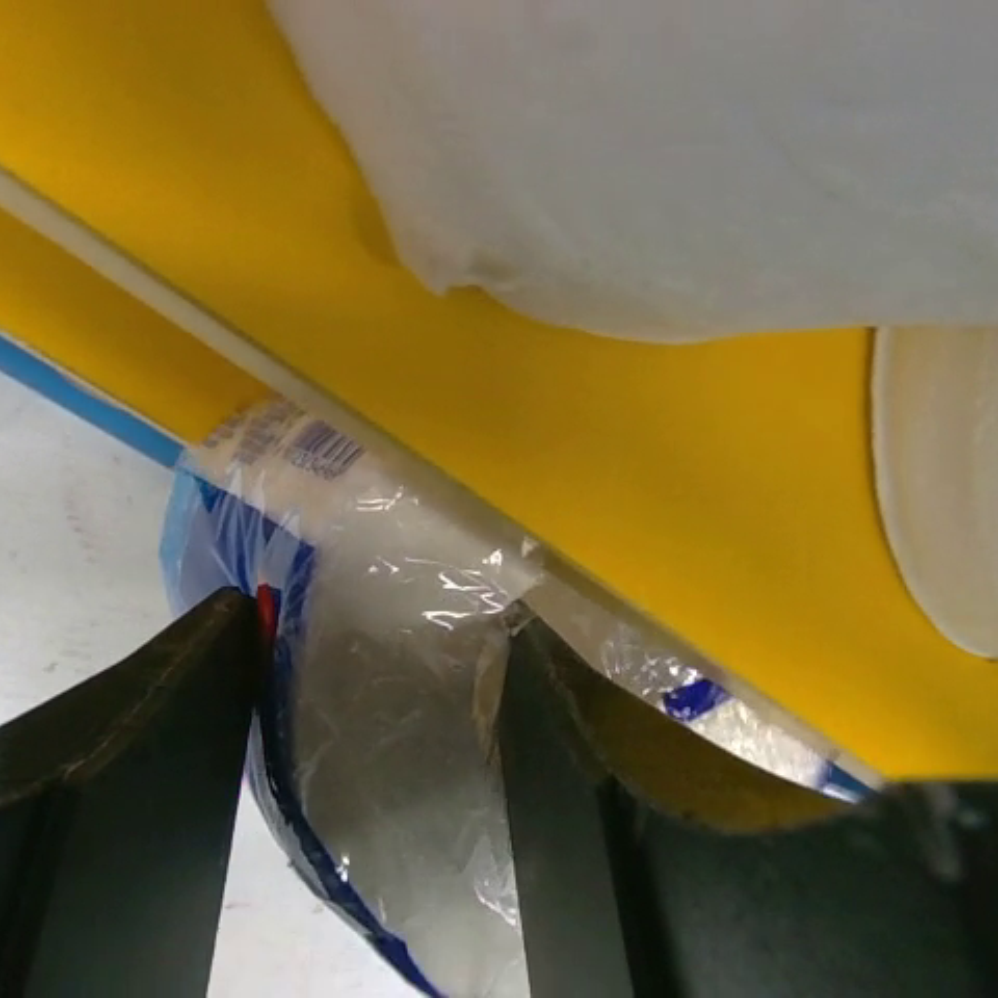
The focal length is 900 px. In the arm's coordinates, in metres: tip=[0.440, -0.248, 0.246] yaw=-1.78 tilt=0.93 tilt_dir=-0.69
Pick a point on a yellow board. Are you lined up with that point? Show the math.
Yellow board: pixel (674, 458)
Where the gripper would land if lowered vertically: (371, 612)
Offset right in the image ~ 0.019 m
Offset up in the image ~ 0.027 m
Image right, in the arm's axes = (cos(yaw), sin(yaw)) = (cos(-1.78), sin(-1.78)) = (-0.208, -0.978)
Image up, in the arm's axes = (-sin(yaw), cos(yaw)) = (0.978, -0.208)
Move = offset right * image right + offset up * image up = 0.019 * (-0.208, -0.978) + 0.027 * (0.978, -0.208) = (0.022, -0.024) m
Target = tip + move = (0.440, -0.248) + (0.022, -0.024) = (0.462, -0.272) m
Length of the move = sqrt(0.022**2 + (-0.024)**2) = 0.033 m
Lined up (within 0.02 m)? 0.033 >= 0.02, so no
